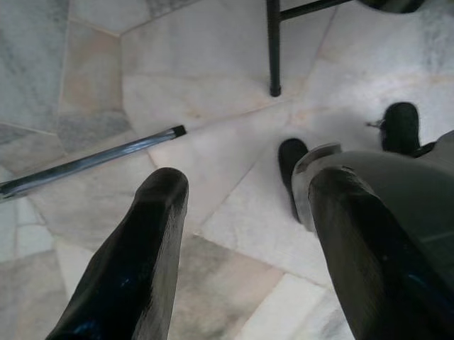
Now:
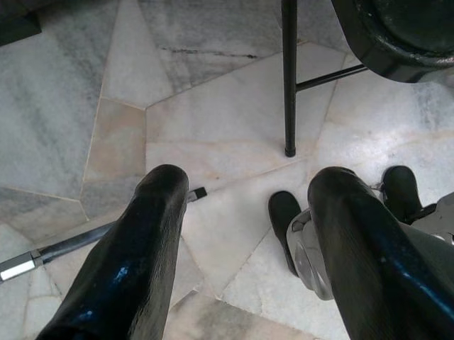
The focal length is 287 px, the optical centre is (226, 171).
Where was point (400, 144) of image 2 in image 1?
[395, 88]
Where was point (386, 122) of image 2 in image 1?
[384, 61]
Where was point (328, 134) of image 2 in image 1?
[318, 72]
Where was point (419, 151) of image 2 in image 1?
[415, 96]
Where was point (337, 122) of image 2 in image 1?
[330, 60]
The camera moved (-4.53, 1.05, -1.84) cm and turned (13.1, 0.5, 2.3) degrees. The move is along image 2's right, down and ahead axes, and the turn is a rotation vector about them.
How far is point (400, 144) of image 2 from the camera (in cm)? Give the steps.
Same point in image 1: (395, 88)
Lens distortion: small
With the camera's turn undone = (395, 88) rotated by (-13.1, -0.5, -2.3) degrees = (383, 150)
Shift in x = 383 - 400 = -17 px
Pixels from centre = 383 - 226 = 157 px
Depth = (focal length * move right - pixels from centre * move ahead) / shift = (287 * (-4.53) - 157 * (-1.84)) / (-17) = (-1300.11 - (-288.88)) / (-17) = -1011.23 / (-17) = 59.5 cm
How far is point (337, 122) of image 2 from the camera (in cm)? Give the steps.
Same point in image 1: (330, 60)
Lens distortion: small
With the camera's turn undone = (330, 60) rotated by (-13.1, -0.5, -2.3) degrees = (318, 127)
Shift in x = 318 - 337 = -19 px
Pixels from centre = 318 - 226 = 92 px
Depth = (focal length * move right - pixels from centre * move ahead) / shift = (287 * (-4.53) - 92 * (-1.84)) / (-19) = (-1300.11 - (-169.28)) / (-19) = -1130.83 / (-19) = 59.5 cm
